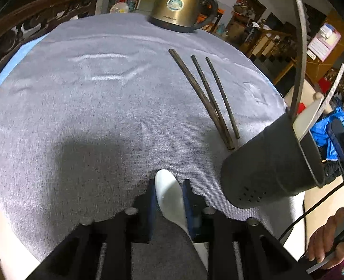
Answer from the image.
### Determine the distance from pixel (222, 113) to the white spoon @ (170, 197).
0.153 m

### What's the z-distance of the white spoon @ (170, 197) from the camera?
0.121 m

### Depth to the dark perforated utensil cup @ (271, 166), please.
0.093 m

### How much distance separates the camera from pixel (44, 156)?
0.100 m

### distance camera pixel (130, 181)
0.121 m

